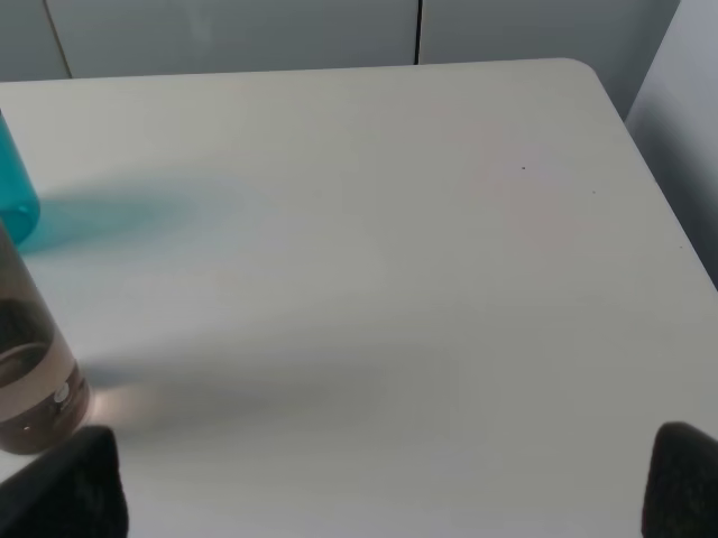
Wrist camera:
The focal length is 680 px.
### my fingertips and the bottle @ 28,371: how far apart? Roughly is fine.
11 inches

